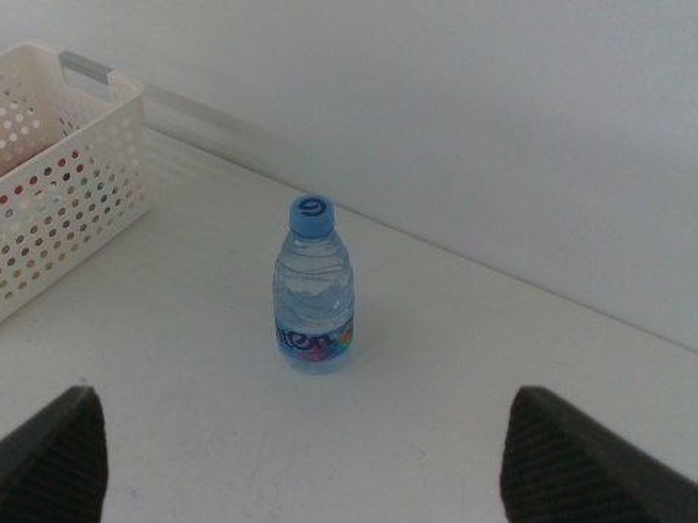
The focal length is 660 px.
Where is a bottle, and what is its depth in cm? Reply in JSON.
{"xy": [313, 282], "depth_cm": 46.6}
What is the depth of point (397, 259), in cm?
65.3
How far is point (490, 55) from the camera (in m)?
0.503
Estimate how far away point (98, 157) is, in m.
0.602
